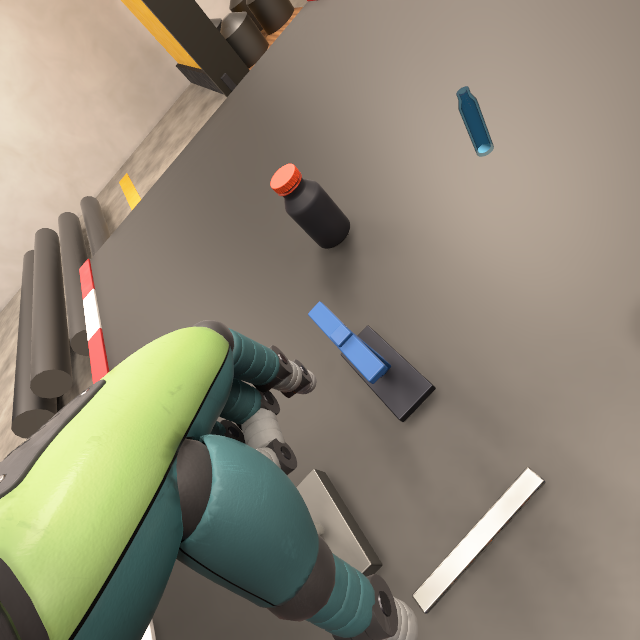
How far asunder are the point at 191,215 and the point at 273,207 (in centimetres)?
33.1

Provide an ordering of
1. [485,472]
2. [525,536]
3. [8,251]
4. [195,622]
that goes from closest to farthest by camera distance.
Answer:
1. [525,536]
2. [485,472]
3. [195,622]
4. [8,251]

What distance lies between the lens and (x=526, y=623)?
0.323 m

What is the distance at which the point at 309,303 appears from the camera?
64.3 centimetres

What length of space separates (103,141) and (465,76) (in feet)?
17.753

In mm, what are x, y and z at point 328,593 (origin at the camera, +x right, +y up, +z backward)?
(2, -74, -109)

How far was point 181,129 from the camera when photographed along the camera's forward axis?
438.4 centimetres

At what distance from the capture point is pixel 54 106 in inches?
178.17

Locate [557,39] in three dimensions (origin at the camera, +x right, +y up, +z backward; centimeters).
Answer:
(34.8, 41.1, -59.3)

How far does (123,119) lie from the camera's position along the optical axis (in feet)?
16.056

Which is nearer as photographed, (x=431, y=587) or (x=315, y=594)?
(x=315, y=594)

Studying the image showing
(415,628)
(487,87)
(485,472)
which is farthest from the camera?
(487,87)

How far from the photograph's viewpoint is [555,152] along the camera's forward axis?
507mm

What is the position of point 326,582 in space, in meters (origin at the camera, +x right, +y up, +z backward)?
(0.002, -0.070, -0.108)

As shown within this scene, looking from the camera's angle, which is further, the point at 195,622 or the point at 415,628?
the point at 195,622

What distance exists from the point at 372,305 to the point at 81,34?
5501 mm

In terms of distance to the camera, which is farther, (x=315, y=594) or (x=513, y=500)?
(x=513, y=500)

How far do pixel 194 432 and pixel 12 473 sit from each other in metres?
0.035

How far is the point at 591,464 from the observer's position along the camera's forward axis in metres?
0.345

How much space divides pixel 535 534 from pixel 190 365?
0.363 metres

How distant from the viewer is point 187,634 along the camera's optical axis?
1.631 ft

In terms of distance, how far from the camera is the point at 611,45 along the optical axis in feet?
1.745

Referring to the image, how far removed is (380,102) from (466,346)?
1.848 ft
